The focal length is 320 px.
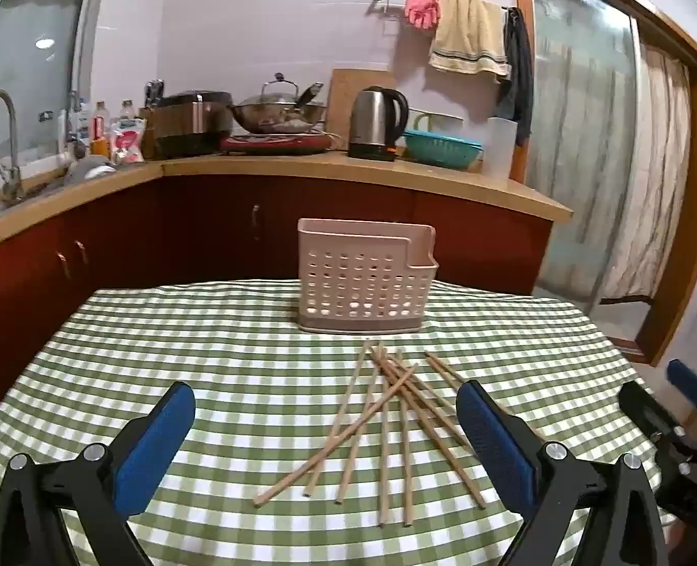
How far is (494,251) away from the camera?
0.729 metres

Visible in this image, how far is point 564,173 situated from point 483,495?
162.6 cm

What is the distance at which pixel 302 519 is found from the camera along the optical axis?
20.1 centimetres

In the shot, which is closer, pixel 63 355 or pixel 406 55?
pixel 63 355

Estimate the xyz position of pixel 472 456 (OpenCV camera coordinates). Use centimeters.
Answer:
(12.8, 17.1, 26.5)

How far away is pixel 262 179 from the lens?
29.88 inches

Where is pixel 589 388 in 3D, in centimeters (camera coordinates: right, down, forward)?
(36.7, 15.1, 35.3)

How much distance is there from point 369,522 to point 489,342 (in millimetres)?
332

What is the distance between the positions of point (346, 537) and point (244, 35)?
161.9 centimetres

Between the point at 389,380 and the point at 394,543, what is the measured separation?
196mm

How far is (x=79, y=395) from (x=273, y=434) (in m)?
0.251

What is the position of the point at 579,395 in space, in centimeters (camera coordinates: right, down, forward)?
(33.4, 15.4, 34.1)

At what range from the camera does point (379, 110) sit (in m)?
0.820

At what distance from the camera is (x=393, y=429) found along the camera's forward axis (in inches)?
11.67

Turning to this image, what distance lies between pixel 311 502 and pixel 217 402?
15.1 centimetres

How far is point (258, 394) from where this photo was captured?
322 millimetres

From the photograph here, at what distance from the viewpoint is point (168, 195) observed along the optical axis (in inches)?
32.42

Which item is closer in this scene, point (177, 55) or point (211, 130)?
point (211, 130)

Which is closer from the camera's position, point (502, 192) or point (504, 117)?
point (502, 192)

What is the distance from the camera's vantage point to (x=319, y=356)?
0.391 meters

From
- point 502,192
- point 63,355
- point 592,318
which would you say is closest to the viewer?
point 63,355

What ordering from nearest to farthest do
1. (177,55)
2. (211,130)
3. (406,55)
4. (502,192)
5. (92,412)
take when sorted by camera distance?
(92,412), (502,192), (211,130), (406,55), (177,55)

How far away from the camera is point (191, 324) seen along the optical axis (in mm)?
422
